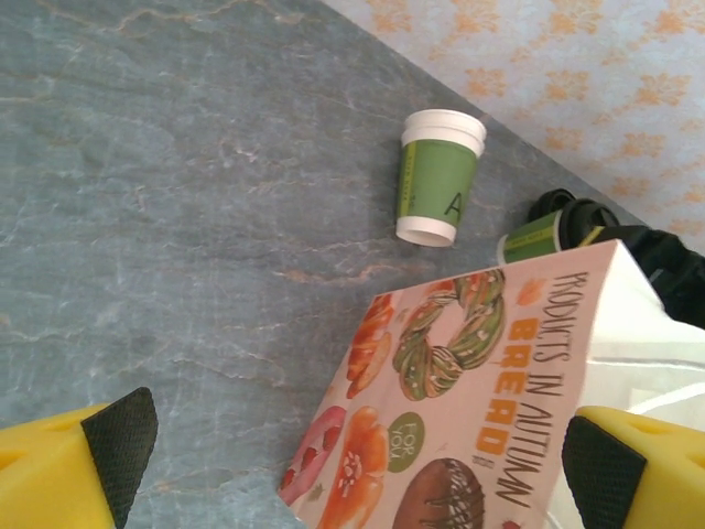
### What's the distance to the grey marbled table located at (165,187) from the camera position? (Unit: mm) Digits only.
385

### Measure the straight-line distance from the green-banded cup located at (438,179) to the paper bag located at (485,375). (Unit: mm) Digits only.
239

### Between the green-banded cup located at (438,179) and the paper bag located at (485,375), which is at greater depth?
green-banded cup

